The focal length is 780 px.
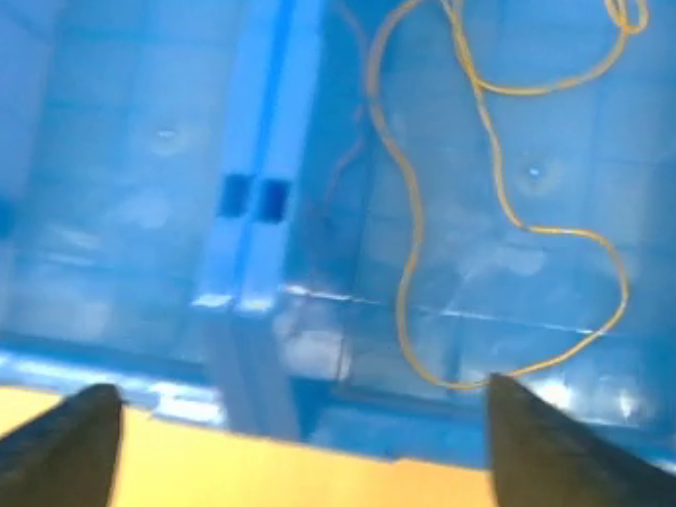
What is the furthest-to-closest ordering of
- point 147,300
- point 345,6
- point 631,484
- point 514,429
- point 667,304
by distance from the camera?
point 147,300 → point 667,304 → point 345,6 → point 514,429 → point 631,484

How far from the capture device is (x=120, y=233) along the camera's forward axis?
1.075 feet

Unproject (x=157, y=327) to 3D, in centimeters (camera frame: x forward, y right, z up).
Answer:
(31.8, -7.5, -3.1)

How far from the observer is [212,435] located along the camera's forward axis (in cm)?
30.8

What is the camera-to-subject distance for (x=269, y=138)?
0.689ft

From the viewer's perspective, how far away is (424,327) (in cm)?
30.2

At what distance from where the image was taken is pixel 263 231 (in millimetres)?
206

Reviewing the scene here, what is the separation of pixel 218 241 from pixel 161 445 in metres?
0.138

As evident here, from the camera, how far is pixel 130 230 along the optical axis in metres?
0.328

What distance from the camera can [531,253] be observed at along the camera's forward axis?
30.1 cm

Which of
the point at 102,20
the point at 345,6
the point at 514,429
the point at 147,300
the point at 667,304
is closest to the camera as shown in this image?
the point at 514,429

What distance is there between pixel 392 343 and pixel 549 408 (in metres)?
0.181

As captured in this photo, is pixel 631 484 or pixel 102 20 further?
pixel 102 20

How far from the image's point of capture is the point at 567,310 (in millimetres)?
295

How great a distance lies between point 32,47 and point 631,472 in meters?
0.315

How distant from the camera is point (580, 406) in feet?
0.943

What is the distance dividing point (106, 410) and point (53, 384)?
150 mm

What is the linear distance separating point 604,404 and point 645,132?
10.7 cm

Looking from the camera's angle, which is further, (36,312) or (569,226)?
(36,312)

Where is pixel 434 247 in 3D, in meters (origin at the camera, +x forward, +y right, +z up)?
(0.307, 0.038, 0.002)

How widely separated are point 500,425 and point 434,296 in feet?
0.549

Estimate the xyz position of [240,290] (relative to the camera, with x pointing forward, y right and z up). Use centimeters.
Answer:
(20.3, -2.6, -1.0)
